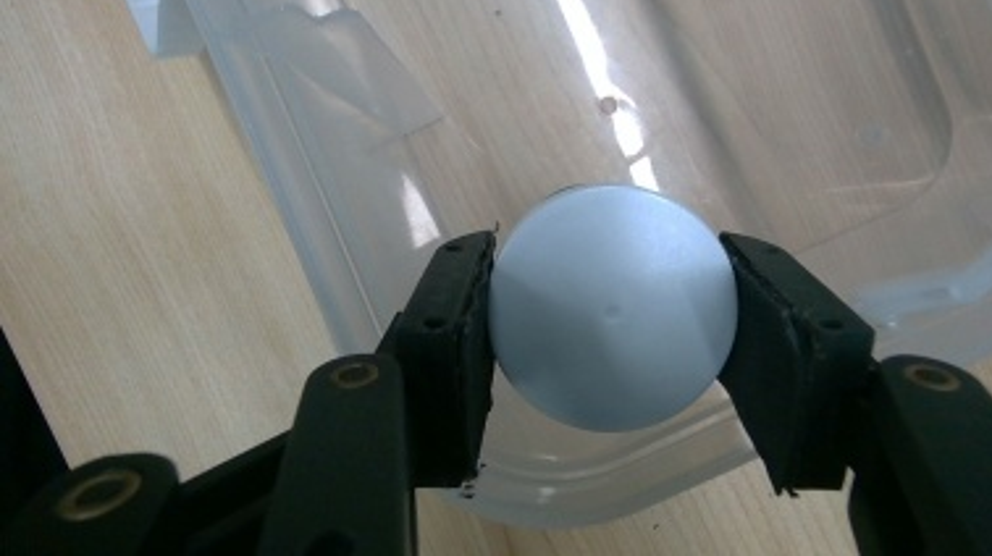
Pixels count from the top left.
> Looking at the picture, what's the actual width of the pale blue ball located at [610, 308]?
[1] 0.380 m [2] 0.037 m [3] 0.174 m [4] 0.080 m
2
